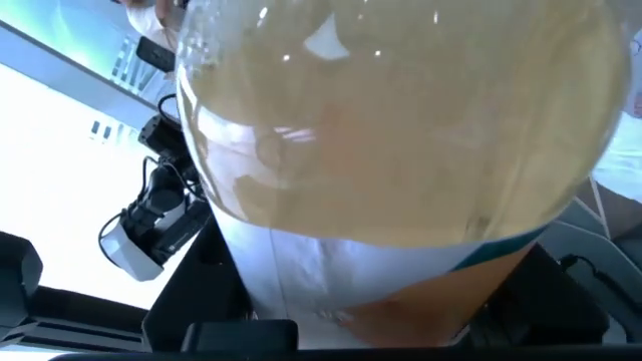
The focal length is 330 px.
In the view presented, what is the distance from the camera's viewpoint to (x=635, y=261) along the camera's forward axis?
2.696ft

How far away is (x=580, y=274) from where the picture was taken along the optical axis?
894mm

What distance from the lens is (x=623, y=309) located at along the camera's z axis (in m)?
0.805

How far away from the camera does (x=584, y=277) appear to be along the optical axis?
88.6 centimetres
